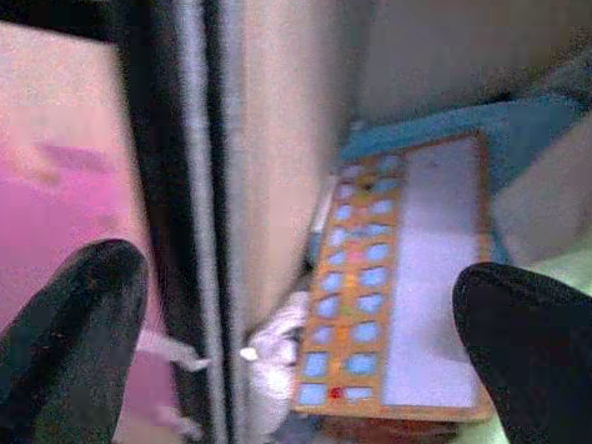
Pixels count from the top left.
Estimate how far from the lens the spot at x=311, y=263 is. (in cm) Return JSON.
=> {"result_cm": 67.5}
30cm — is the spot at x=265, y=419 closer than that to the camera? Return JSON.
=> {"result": false}
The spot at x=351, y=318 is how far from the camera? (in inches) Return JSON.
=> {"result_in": 22.4}
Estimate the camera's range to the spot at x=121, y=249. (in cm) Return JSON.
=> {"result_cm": 9.2}
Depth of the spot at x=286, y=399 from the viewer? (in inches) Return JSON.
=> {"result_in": 21.6}
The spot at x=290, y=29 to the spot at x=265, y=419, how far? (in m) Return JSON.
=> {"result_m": 0.412}
